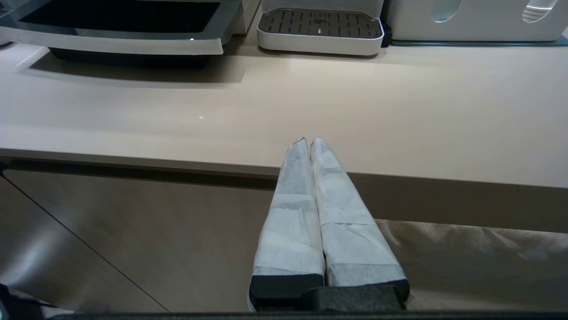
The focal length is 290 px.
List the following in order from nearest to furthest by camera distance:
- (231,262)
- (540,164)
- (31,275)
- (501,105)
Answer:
(540,164)
(501,105)
(231,262)
(31,275)

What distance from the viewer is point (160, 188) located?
0.331 m

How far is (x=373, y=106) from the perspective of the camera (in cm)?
35.8

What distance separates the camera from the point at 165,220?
0.394 m

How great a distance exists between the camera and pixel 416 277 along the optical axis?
2.202ft

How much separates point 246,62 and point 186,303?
65.3 cm

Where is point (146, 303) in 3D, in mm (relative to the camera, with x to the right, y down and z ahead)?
(-391, 393, 803)

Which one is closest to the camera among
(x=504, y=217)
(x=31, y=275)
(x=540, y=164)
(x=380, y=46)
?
(x=540, y=164)

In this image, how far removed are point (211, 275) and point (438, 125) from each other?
1.546 feet

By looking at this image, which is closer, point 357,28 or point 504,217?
point 504,217

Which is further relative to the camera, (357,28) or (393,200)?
(357,28)

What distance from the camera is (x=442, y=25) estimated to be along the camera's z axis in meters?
0.440

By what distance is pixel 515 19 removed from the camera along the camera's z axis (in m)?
0.435

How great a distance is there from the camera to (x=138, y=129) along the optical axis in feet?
1.077

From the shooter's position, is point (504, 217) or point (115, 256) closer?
point (504, 217)

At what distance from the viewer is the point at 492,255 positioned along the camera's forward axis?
24.48 inches

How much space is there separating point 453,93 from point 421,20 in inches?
5.47

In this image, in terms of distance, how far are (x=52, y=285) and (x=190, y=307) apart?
363 millimetres

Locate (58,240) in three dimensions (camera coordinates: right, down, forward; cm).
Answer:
(-39.6, 13.4, 49.7)

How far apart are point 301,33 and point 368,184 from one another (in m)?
0.253

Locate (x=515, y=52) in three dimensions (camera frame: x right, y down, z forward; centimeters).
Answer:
(36.4, -17.6, 44.9)

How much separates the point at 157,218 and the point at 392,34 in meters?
0.450

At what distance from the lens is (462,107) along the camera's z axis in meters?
0.358
